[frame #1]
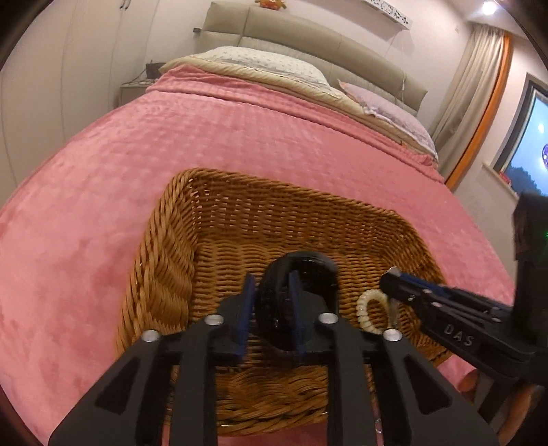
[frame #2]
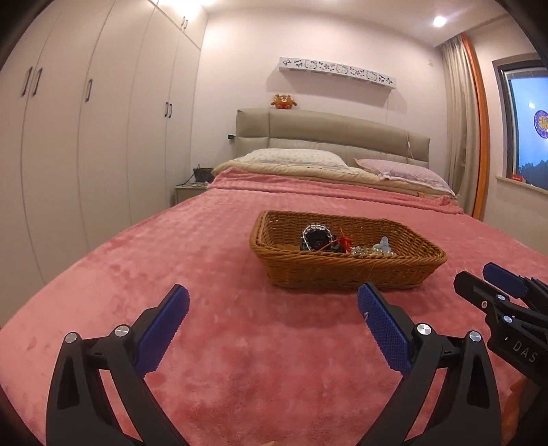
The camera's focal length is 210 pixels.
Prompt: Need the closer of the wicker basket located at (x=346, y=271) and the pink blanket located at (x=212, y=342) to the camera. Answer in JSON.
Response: {"answer": "pink blanket"}

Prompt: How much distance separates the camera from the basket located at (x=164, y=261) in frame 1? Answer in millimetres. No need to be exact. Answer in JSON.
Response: {"answer_mm": 117}

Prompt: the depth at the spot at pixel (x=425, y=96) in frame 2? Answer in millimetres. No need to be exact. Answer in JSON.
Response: {"answer_mm": 1548}

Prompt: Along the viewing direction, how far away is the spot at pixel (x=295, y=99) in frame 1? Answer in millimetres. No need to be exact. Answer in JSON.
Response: {"answer_mm": 808}

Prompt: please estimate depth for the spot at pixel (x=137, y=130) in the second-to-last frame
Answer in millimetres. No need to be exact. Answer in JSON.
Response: {"answer_mm": 324}

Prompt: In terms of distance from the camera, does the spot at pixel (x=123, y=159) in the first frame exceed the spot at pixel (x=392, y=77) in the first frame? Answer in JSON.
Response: {"answer": false}

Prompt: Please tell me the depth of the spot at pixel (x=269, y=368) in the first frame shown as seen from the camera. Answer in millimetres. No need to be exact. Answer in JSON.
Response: {"answer_mm": 130}

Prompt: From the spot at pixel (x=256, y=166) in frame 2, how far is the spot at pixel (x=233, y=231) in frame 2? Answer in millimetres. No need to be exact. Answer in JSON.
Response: {"answer_mm": 817}

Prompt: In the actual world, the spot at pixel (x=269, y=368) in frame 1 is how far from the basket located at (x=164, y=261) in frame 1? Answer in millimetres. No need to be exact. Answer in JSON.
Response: {"answer_mm": 106}

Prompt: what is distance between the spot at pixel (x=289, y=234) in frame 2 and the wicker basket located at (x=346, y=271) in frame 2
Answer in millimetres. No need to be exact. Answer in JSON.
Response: {"answer_mm": 170}

